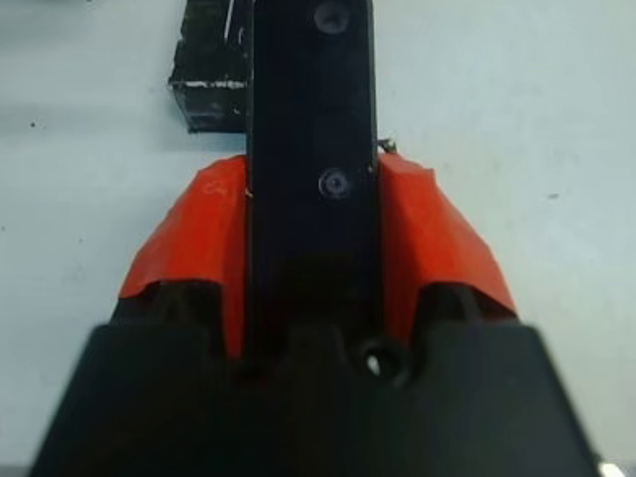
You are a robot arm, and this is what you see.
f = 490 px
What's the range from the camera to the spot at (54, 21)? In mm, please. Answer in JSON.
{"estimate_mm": 201}
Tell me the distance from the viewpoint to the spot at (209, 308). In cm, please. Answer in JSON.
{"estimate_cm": 7.3}
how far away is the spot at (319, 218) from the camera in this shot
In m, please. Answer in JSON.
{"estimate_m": 0.107}
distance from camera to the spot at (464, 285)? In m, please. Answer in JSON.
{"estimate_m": 0.076}
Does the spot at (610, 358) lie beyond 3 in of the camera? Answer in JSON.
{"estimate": true}
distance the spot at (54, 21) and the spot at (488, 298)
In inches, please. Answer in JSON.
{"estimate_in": 8.4}
